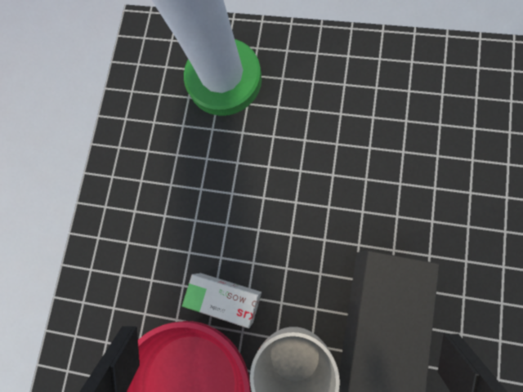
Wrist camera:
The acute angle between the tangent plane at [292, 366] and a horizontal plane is 0 degrees.
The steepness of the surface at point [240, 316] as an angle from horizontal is 0 degrees.
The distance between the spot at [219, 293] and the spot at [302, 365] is 113 millimeters.
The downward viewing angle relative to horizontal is 78 degrees.
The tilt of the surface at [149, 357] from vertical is 44 degrees.
